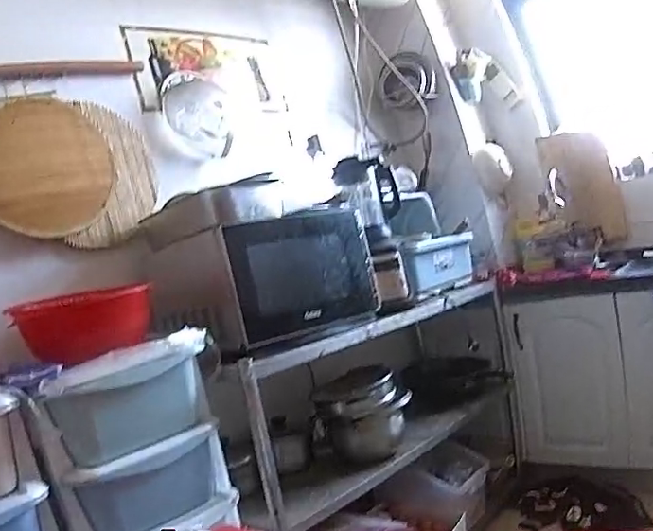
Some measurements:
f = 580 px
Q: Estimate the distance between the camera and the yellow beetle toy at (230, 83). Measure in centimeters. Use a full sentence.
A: I can't find the yellow beetle toy in this picture.
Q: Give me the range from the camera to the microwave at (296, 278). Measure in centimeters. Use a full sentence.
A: The camera is separated from the microwave at (296, 278) by 126.4 centimeters.
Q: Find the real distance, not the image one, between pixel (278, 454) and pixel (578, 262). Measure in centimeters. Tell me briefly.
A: The estimated distance from pixel (578, 262) to pixel (278, 454) is 134.0 centimeters.
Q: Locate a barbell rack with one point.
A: No barbell rack in view, so I can't say.
